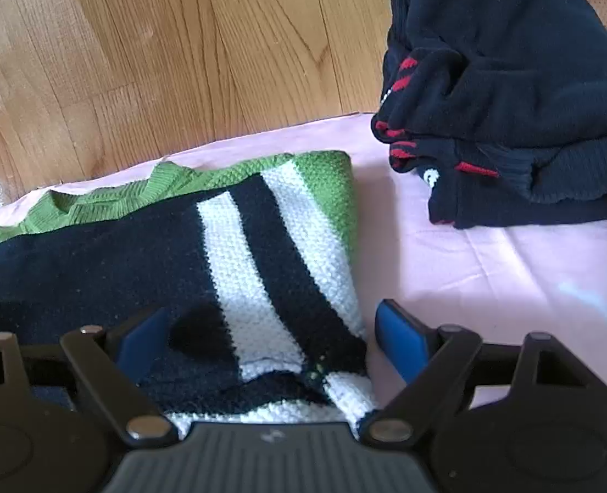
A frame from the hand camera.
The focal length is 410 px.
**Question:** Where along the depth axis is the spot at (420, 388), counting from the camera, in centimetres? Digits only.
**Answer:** 7.2

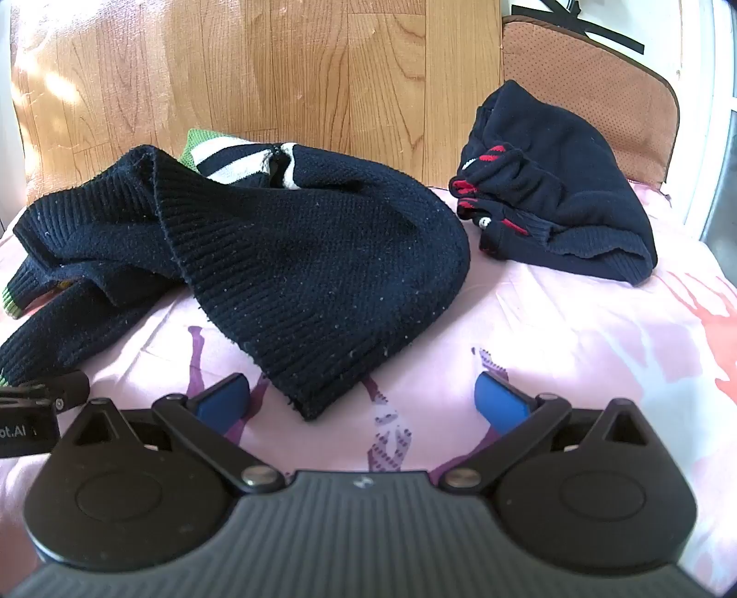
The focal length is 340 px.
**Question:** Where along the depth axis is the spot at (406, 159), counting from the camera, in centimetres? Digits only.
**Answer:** 40.5

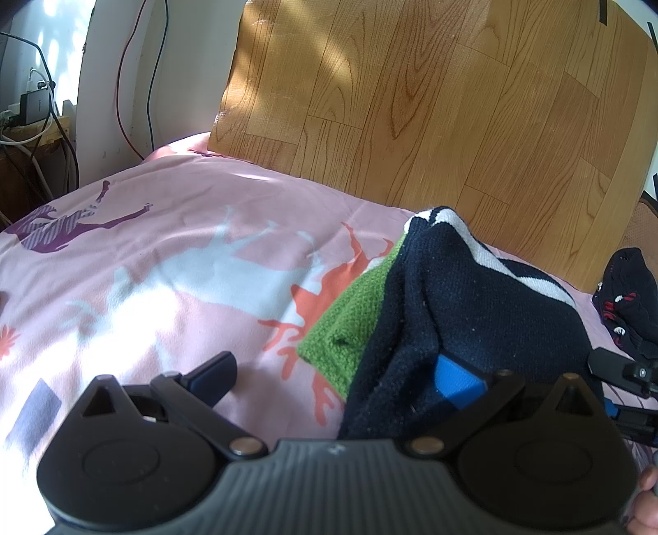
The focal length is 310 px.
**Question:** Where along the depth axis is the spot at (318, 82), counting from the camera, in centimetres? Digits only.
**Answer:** 37.1

